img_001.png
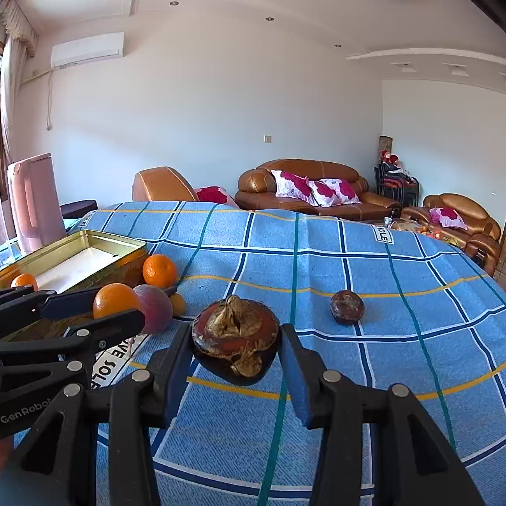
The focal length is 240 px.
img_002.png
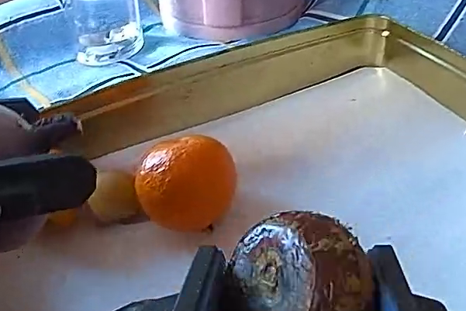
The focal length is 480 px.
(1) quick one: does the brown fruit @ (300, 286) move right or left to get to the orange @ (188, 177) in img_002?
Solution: Left.
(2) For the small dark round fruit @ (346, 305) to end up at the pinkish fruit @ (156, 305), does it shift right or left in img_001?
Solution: Left.
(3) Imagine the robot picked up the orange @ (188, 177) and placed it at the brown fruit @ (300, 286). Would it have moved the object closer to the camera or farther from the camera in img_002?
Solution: Closer.
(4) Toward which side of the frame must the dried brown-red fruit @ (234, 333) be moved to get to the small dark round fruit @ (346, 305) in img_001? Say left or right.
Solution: Right.
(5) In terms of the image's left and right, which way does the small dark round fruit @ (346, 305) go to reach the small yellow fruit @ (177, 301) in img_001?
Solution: Left.
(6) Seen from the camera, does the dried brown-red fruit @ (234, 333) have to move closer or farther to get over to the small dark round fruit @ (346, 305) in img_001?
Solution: Farther.
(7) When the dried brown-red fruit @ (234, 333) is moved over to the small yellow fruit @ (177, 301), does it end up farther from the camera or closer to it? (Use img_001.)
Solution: Farther.
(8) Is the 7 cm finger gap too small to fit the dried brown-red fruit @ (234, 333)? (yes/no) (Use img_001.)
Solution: No.
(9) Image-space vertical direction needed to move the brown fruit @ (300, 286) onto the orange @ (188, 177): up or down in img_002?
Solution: Up.
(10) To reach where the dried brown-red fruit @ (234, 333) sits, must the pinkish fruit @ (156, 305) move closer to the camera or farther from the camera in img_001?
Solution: Closer.
